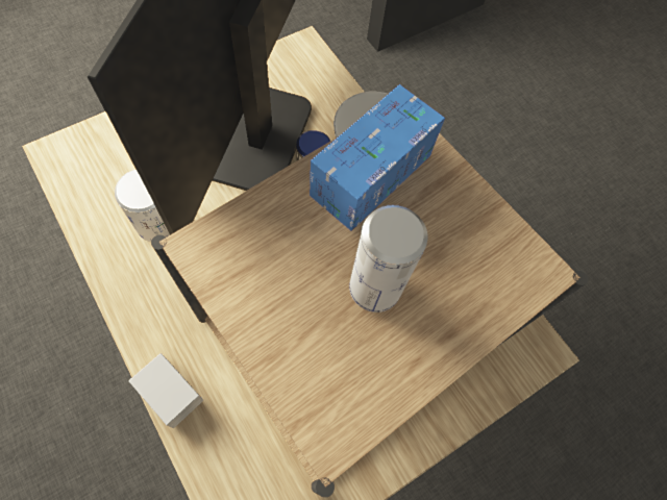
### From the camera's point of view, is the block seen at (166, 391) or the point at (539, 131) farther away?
The point at (539, 131) is the farther one.

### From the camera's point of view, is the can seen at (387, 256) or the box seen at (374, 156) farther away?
The box is the farther one.

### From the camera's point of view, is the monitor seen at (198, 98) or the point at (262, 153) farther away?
The point at (262, 153) is the farther one.

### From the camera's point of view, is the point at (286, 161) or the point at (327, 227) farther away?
The point at (286, 161) is the farther one.

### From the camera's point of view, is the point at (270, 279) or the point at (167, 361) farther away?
The point at (167, 361) is the farther one.

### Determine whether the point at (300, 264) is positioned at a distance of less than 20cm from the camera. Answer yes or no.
no

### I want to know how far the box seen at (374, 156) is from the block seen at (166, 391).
I get 43.4cm.

